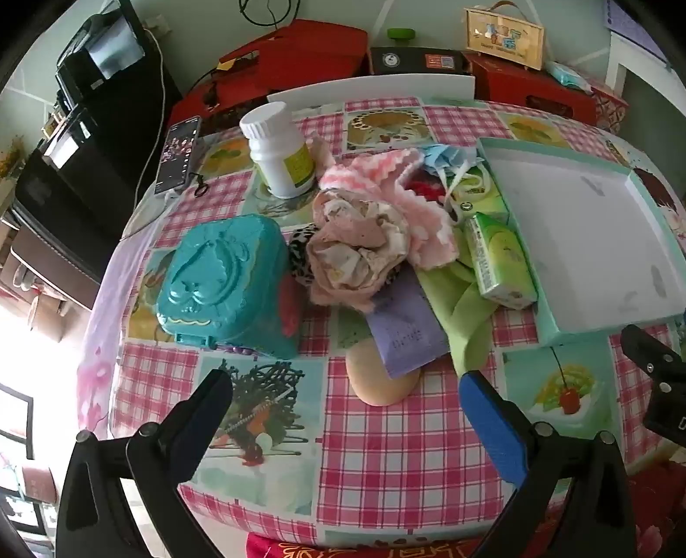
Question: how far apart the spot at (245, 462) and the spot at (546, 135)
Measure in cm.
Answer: It comes to 55.1 cm.

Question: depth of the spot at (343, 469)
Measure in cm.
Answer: Roughly 14.2 cm from the viewpoint.

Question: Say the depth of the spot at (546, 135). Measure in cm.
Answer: 28.6 cm from the camera.

